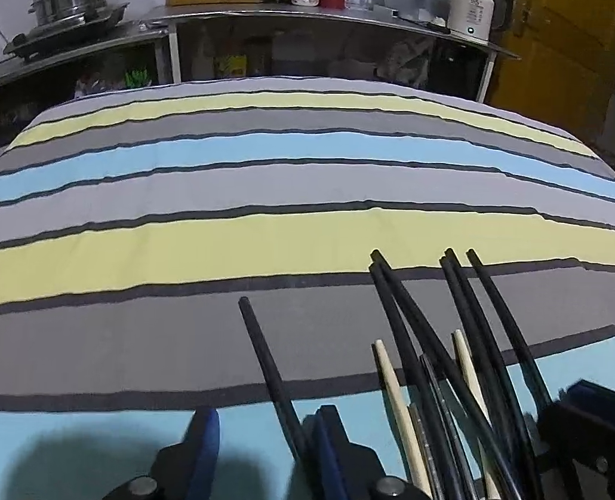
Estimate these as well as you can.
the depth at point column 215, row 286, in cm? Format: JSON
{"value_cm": 16}

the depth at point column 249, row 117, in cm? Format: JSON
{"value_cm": 29}

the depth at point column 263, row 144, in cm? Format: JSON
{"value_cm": 26}

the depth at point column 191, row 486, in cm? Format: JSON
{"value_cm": 7}

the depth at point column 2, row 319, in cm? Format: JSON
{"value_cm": 13}

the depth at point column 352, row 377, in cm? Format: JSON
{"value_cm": 13}

